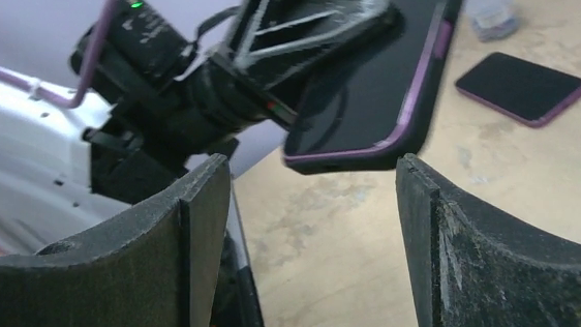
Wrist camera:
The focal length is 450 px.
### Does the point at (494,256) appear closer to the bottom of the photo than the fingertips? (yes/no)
Yes

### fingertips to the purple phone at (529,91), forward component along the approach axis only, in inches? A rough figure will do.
9 in

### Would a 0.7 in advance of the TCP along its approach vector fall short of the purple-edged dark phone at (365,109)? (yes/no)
Yes

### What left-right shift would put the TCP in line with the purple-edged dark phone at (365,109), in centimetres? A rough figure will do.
Right by 2 cm

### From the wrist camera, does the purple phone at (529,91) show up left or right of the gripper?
Right

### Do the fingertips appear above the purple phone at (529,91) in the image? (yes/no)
No

